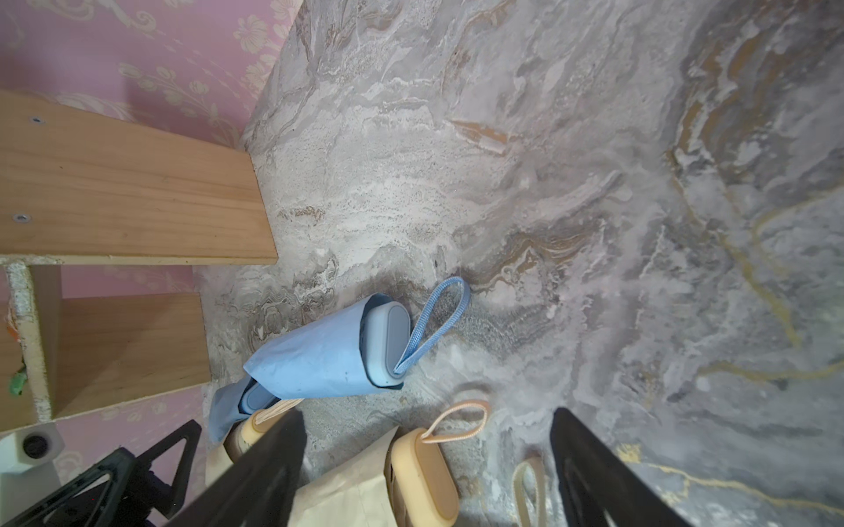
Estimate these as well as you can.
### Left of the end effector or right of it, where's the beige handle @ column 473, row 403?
right

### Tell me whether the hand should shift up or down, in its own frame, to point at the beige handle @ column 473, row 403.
down

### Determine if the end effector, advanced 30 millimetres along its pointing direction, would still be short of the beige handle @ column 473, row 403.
yes

